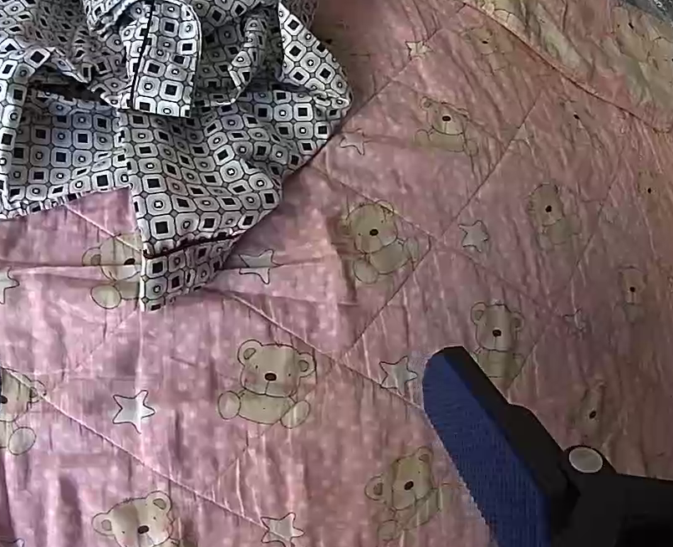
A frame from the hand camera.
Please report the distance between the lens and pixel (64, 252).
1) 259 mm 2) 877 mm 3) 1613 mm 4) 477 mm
1) 259 mm
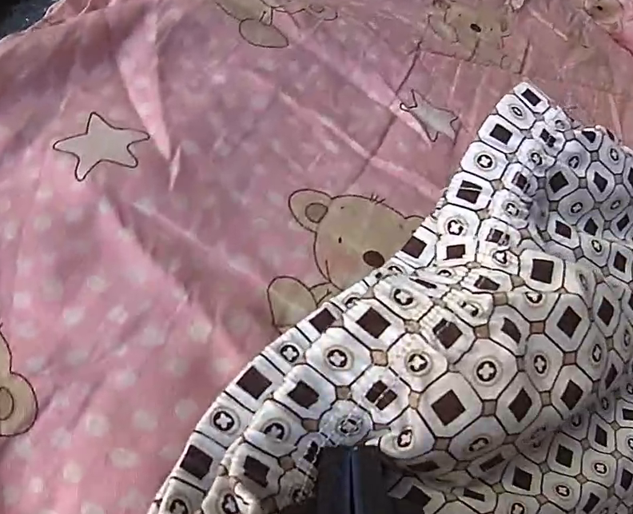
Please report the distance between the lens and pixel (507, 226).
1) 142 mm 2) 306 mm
1) 142 mm
